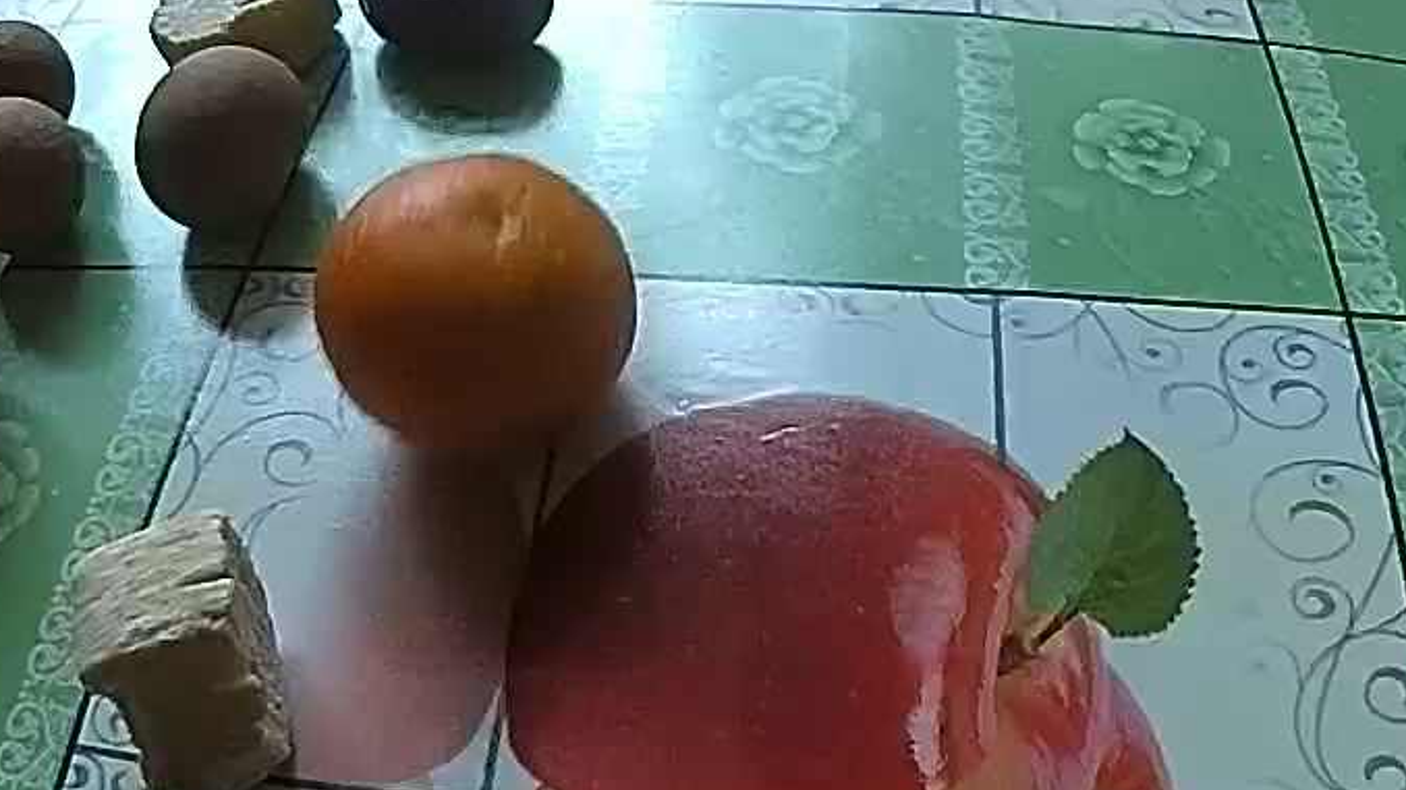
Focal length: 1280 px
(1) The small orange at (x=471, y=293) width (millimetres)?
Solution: 33 millimetres
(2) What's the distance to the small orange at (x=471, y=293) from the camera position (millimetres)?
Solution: 123 millimetres
